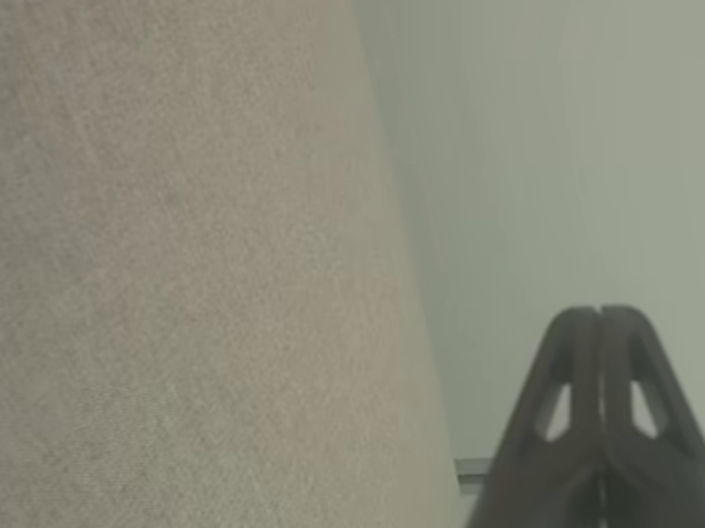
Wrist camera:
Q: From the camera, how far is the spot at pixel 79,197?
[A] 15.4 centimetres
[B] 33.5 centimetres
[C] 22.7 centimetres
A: [C] 22.7 centimetres
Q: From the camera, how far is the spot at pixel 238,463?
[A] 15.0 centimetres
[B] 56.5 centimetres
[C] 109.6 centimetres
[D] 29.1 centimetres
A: [D] 29.1 centimetres
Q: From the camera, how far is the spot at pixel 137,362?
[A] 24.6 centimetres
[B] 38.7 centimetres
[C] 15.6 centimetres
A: [A] 24.6 centimetres
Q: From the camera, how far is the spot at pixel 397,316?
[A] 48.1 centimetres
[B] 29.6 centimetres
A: [A] 48.1 centimetres
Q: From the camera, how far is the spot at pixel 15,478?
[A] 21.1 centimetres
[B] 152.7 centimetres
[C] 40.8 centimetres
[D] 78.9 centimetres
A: [A] 21.1 centimetres
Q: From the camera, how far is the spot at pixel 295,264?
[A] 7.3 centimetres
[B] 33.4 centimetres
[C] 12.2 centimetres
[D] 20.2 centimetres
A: [B] 33.4 centimetres
